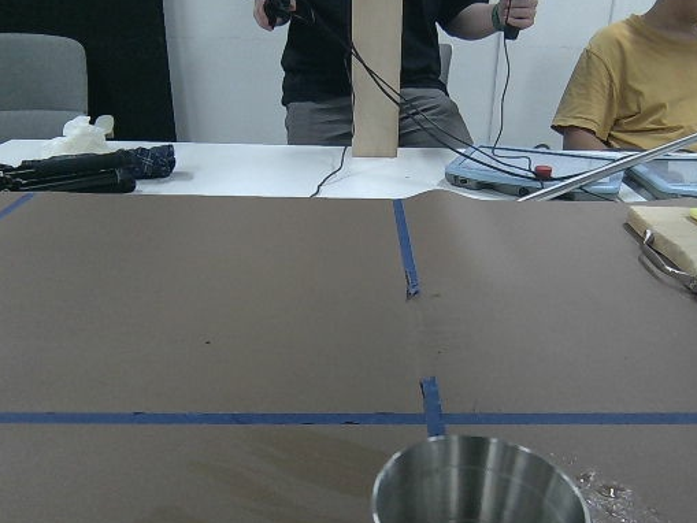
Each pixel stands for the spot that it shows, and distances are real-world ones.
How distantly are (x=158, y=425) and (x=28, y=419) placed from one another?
0.072 meters

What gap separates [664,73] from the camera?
166.5 centimetres

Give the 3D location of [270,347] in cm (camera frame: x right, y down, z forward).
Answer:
(-5.2, 5.7, 42.7)

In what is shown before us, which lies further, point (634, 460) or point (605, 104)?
point (605, 104)

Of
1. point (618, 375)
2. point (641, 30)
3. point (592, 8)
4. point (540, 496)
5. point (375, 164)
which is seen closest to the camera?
point (540, 496)

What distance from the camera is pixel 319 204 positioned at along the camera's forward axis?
706 mm

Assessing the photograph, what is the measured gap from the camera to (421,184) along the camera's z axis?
1138 millimetres

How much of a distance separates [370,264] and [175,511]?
0.985 feet

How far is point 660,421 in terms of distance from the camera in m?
0.351

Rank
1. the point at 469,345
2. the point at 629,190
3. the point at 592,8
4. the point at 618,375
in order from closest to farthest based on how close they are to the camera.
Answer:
the point at 618,375 → the point at 469,345 → the point at 629,190 → the point at 592,8

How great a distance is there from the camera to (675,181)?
106.2 cm

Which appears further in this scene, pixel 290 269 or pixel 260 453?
pixel 290 269

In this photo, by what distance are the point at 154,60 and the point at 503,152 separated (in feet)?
5.055

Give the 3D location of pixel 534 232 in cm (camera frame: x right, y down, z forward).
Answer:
(18.6, -2.9, 62.9)

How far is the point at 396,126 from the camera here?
1277 millimetres

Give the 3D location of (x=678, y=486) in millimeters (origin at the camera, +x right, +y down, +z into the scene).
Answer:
(164, 112, 302)

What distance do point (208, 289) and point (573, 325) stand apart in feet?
0.915

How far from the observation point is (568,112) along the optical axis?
1.734 m

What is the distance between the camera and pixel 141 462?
12.71 inches

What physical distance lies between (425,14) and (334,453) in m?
1.415

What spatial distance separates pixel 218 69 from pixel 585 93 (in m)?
1.349

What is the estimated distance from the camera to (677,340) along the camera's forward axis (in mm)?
433
